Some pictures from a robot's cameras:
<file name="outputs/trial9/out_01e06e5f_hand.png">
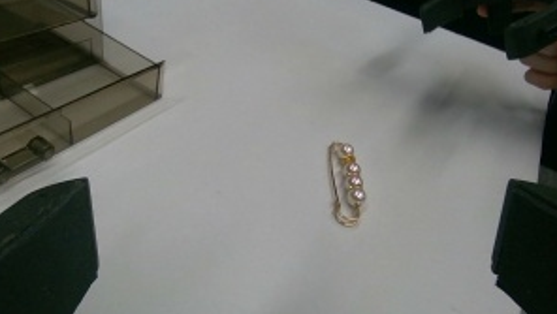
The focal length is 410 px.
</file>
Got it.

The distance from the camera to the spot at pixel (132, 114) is 27.1 cm.
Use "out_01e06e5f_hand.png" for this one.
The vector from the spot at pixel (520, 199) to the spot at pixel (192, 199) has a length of 17.5 cm.
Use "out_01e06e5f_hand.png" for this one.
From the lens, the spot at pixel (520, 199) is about 7.8 cm away.
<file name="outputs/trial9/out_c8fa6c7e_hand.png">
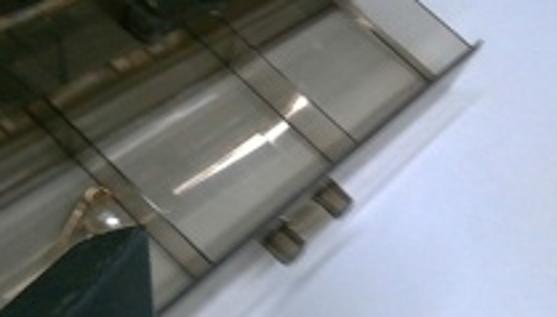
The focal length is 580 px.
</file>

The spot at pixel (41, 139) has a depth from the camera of 18.2 cm.
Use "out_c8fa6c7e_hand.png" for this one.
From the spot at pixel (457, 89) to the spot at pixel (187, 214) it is 14.2 cm.
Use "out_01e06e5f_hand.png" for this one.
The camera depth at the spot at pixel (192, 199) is 22.6 cm.
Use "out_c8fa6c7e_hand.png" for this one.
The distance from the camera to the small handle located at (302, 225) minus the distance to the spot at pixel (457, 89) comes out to -8.0 cm.
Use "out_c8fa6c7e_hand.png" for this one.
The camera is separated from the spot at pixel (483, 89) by 26.8 cm.
